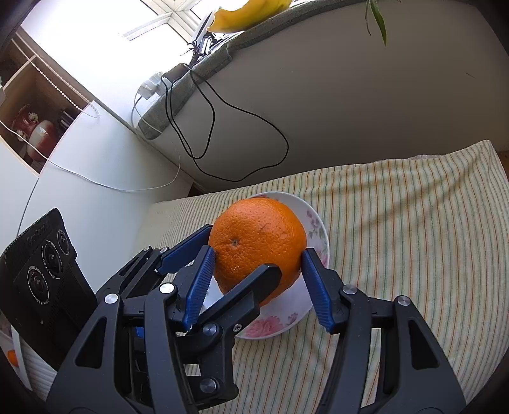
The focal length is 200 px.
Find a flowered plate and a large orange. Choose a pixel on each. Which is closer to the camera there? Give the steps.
Flowered plate: pixel (292, 305), depth ≈ 16.9 cm
Large orange: pixel (258, 230), depth ≈ 10.9 cm
Depths: 10.9 < 16.9
Closer: large orange
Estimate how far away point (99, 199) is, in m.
0.449
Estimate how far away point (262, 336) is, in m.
0.157
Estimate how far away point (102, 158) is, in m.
0.463
